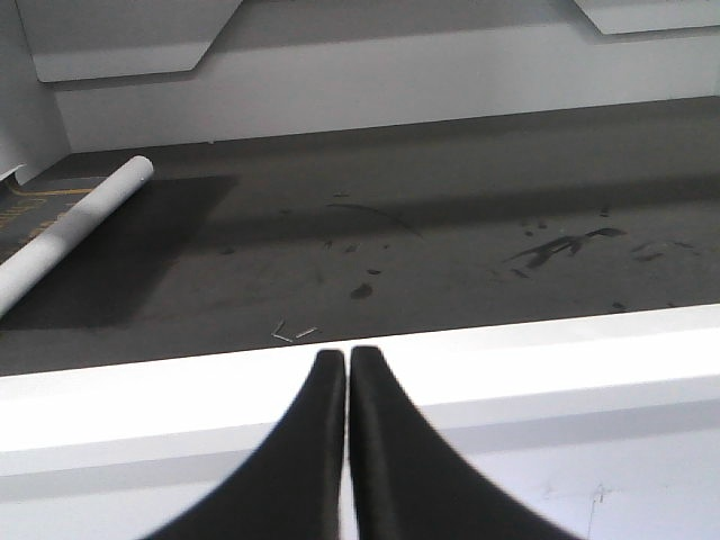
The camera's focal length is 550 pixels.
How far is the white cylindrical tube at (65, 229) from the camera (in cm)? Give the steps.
Real span ≈ 3.0 cm
Opposite edges: (57, 220), (78, 242)
Span in the image = √((78 − 57)² + (242 − 220)²) = 30 px
Depth = focal length × real span ÷ span in the image = 550 × 3.0 ÷ 30 = 55.0 cm
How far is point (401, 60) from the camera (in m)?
0.991
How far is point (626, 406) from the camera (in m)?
0.331
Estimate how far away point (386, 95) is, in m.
1.018
